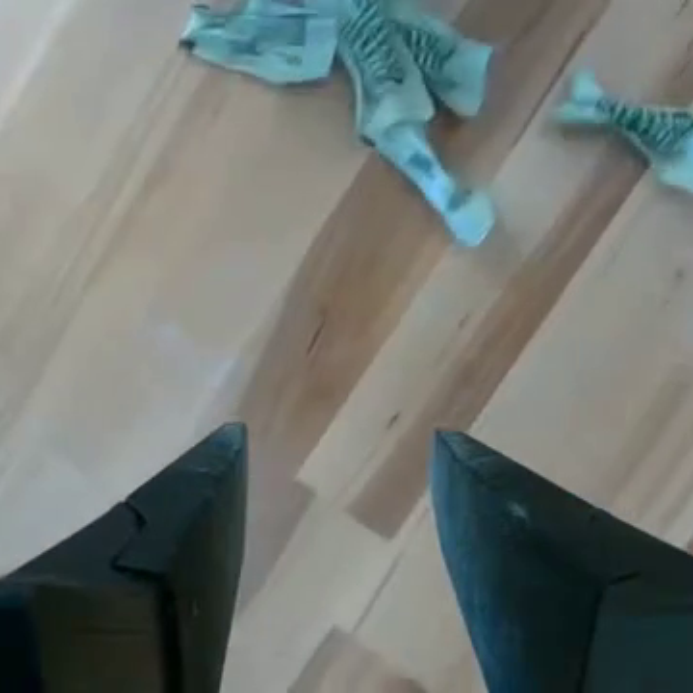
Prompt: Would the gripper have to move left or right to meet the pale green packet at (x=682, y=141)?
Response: right

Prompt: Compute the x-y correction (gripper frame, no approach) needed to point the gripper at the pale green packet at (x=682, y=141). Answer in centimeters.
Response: right: 12.6; up: 5.1

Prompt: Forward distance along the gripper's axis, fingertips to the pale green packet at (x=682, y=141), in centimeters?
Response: 13.1

